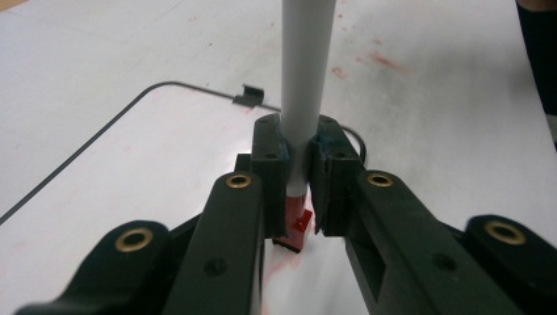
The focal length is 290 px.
(1) I need to know which is nearer the camera, pixel (419, 217) or pixel (37, 134).
Solution: Pixel (419, 217), I think.
(2) I need to know which is nearer the camera, pixel (373, 164) or pixel (330, 93).
Solution: Pixel (373, 164), I think.
(3) I need to know which is nearer the camera, pixel (245, 109) or pixel (491, 72).
Solution: Pixel (245, 109), I think.
(4) How far from the camera would you say pixel (485, 89) is, in m?
Solution: About 0.223 metres from the camera.
(5) need distance pixel (491, 72) to pixel (485, 89)
Answer in m.
Solution: roughly 0.030 metres
